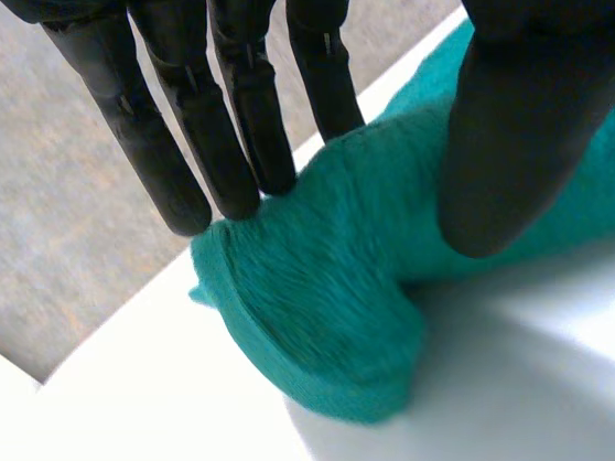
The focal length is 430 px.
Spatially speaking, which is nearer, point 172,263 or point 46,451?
point 46,451

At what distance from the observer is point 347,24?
0.650m

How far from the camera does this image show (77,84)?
0.551 metres

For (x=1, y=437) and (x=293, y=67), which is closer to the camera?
(x=1, y=437)

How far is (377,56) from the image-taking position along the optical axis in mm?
673

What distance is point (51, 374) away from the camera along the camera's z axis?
1.950 feet

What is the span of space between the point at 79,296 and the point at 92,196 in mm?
139

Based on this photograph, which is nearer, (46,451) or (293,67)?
(46,451)

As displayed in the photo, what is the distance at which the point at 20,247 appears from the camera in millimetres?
562

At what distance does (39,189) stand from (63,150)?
0.059 meters

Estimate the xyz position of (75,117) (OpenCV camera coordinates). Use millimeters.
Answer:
(-298, -145, 557)

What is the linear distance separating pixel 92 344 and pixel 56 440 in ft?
0.671

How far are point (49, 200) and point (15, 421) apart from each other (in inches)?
10.57

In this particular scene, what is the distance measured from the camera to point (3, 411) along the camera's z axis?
477 millimetres

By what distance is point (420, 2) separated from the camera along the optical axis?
2.231 feet

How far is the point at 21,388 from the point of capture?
20.99 inches

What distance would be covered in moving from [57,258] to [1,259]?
6.5cm

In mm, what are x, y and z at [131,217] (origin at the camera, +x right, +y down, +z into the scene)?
(-243, -17, 598)

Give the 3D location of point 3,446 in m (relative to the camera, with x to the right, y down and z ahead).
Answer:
(-0.312, 0.222, 0.437)

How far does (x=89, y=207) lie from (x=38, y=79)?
168 millimetres

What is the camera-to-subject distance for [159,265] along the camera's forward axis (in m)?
0.619
